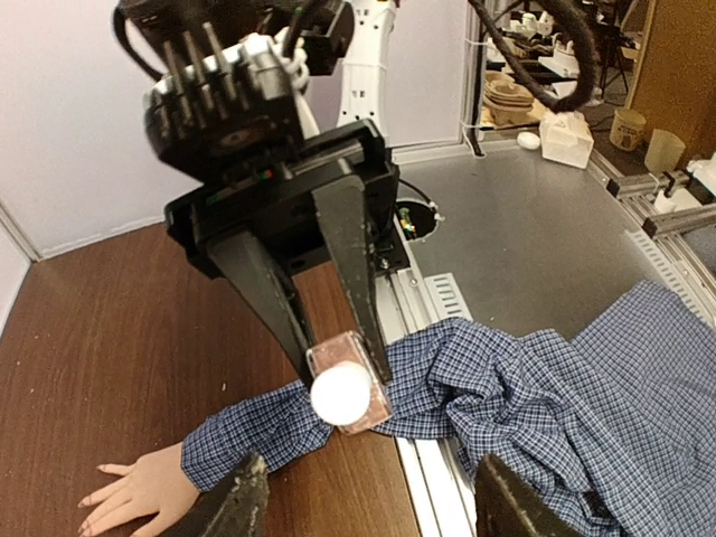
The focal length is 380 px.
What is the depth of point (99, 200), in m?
0.62
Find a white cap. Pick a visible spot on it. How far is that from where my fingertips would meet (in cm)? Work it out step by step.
Where the fingertips would meet: at (372, 474), depth ≈ 9.3 cm
White cap: at (341, 388), depth ≈ 9.8 cm
Ahead = object depth - fingertip depth = 9.8 - 9.3 = 0.5 cm
Right of the fingertips ≈ -0.8 cm
Down from the fingertips ≈ -2.4 cm
Straight-line distance = √(ahead² + right² + down²) = √(0.5² + (-0.8)² + (-2.4)²) = 2.6 cm
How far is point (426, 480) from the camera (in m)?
0.34
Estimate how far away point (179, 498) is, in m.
0.31
